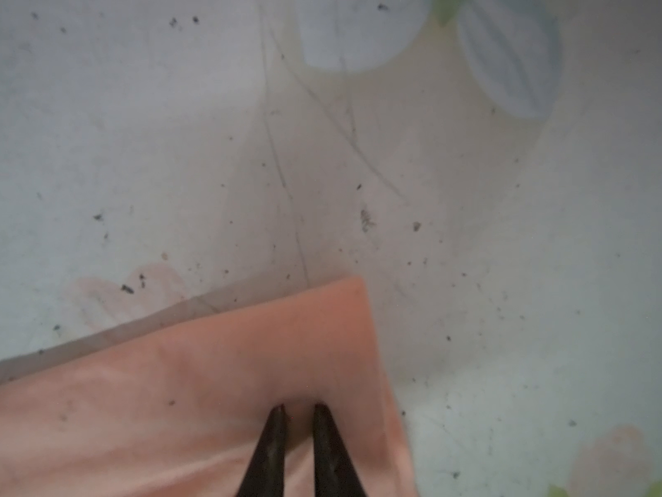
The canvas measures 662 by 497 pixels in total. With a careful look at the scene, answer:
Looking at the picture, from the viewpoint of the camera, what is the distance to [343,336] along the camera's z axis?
0.090 meters

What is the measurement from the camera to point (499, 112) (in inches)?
3.78

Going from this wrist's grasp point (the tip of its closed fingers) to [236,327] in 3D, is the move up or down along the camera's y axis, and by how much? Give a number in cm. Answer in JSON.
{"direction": "up", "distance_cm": 3.1}

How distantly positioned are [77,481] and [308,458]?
0.074 m

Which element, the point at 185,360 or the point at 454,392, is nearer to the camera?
the point at 185,360

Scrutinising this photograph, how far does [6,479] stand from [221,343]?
8.0 cm

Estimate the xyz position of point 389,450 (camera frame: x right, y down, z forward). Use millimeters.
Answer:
(20, 68, 101)

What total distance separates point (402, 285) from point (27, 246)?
0.380 ft

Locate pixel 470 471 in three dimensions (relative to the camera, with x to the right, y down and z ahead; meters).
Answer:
(0.054, 0.083, 0.114)

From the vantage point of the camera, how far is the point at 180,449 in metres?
0.082

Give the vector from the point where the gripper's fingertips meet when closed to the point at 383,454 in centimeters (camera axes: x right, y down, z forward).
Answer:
(3.0, 1.4, 0.7)

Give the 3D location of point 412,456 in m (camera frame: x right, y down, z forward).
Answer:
(0.030, 0.074, 0.108)

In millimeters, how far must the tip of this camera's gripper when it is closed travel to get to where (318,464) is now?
21

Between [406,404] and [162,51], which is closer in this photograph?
[162,51]

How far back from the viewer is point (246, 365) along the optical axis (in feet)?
0.272

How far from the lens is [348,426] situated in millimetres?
93

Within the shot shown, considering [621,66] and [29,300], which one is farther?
[621,66]

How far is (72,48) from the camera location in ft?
0.227

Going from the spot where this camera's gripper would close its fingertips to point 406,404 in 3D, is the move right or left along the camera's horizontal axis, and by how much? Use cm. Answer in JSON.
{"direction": "right", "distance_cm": 3.9}

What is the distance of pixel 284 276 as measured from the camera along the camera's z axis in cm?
8.9

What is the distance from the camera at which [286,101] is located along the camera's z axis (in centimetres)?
8.2

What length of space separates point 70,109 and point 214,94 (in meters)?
0.039

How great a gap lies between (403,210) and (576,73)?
2.64 inches

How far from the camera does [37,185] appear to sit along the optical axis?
71 mm

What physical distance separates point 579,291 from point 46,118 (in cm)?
17.9
